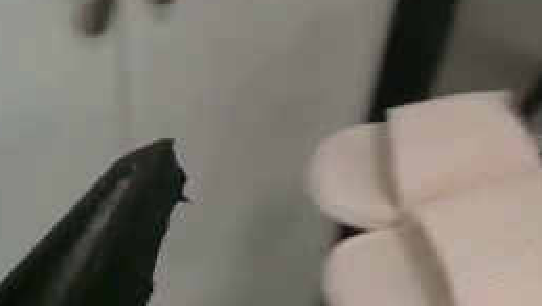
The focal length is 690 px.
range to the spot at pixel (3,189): 36 cm
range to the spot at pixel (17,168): 36 cm
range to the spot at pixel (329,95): 60 cm
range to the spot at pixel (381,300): 30 cm
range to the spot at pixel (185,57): 43 cm
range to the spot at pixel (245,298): 62 cm
